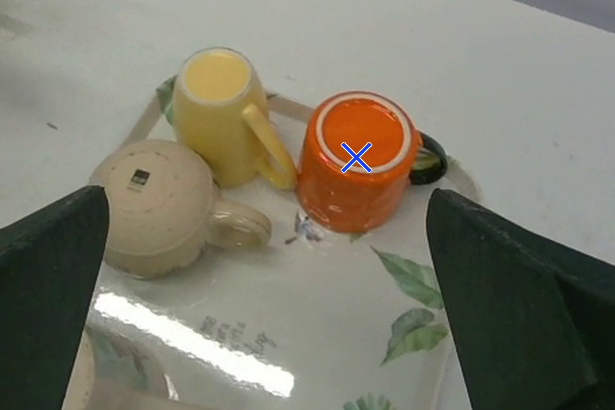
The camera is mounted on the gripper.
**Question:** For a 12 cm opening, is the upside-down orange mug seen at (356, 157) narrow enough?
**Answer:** Yes.

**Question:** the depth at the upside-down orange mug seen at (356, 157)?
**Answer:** 38.6 cm.

